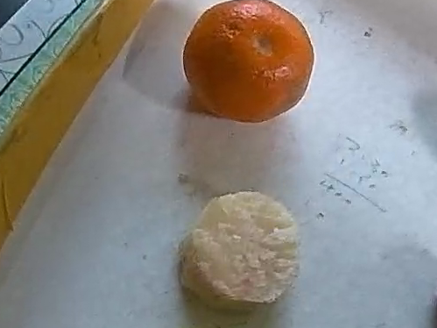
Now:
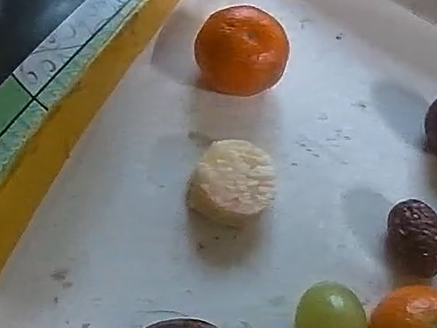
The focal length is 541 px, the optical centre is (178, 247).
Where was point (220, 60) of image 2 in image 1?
[220, 76]
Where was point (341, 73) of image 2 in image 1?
[373, 83]
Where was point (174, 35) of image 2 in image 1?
[155, 38]
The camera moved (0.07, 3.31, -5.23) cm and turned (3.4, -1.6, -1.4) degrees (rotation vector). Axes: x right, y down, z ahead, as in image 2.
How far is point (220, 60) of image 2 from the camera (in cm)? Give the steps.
In image 1: (220, 76)
Lens distortion: too large to triangulate
Depth ≈ 19.2 cm
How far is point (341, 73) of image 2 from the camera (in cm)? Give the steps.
In image 1: (373, 83)
Lens distortion: too large to triangulate
Depth ≈ 22.4 cm
